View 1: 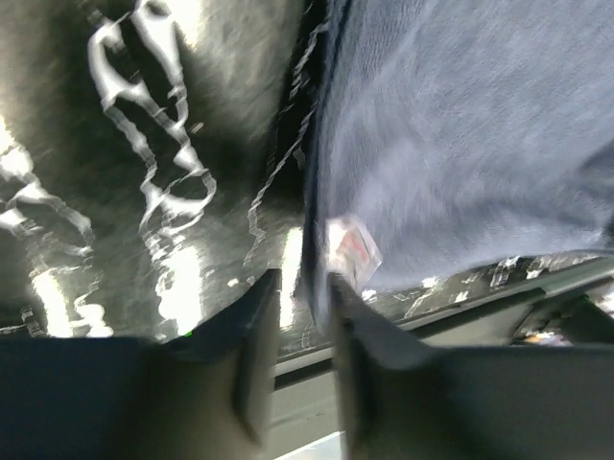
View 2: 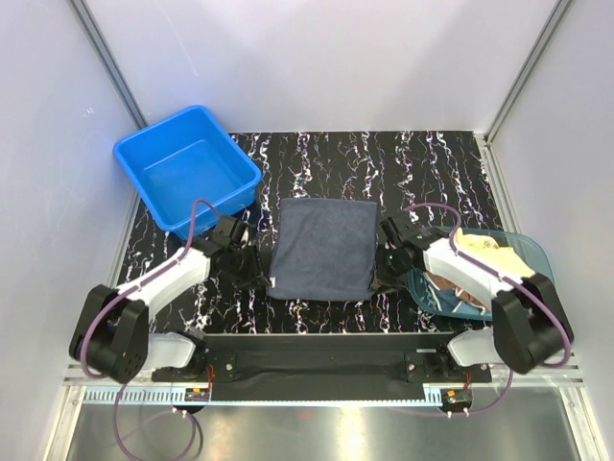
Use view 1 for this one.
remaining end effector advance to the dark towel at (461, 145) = 0.078 m
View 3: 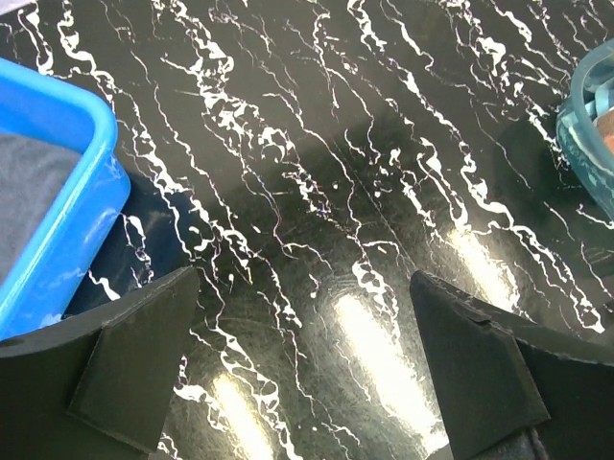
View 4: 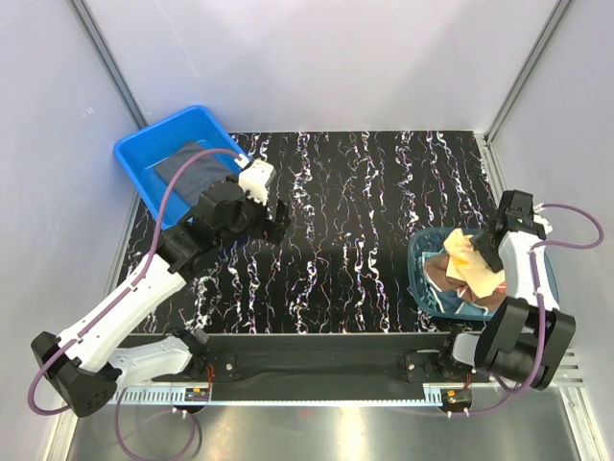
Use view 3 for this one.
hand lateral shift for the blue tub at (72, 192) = left by 0.181 m
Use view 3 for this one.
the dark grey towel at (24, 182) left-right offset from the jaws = left by 0.307 m
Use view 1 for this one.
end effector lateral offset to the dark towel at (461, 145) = right by 0.080 m
